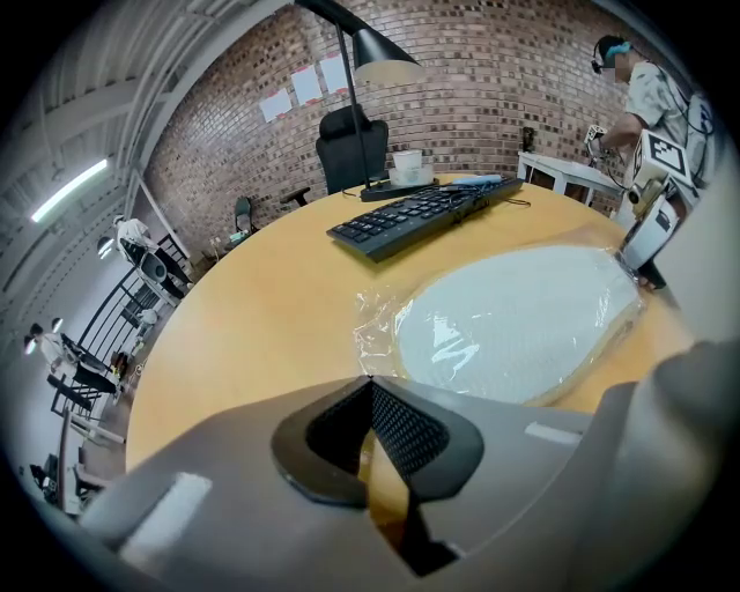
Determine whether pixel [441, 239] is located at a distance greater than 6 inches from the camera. Yes
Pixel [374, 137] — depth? 85.1 centimeters
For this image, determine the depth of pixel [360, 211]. 35.3 centimeters
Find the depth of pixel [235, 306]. 21.6 centimeters
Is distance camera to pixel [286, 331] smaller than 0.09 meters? No
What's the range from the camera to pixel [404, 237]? 18.7 centimeters
